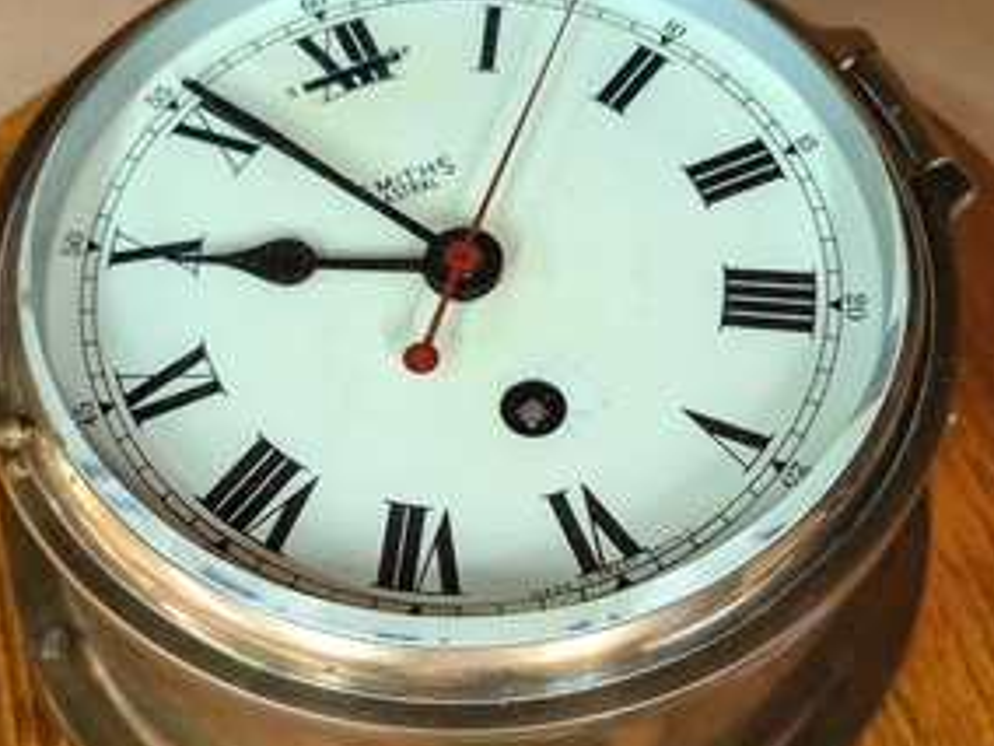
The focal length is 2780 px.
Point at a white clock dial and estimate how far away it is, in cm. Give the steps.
Location: (512, 365)
Endpoints: (22, 281), (904, 281)
Size in the image = 904 - 22 = 882 px
Actual size ≈ 15.5 cm
Depth = focal length × actual size / size in the image = 2780 × 15.5 / 882 = 48.9 cm
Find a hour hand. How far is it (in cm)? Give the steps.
Location: (274, 260)
Endpoints: (120, 253), (425, 264)
Size in the image = √((425 - 120)² + (264 - 253)²) = 305 px
Actual size ≈ 5.4 cm
Depth = focal length × actual size / size in the image = 2780 × 5.4 / 305 = 49.2 cm
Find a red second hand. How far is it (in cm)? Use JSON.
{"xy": [467, 243], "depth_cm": 49.2}
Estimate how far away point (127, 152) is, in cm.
50.3
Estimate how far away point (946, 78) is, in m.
0.625
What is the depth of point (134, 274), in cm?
49.1
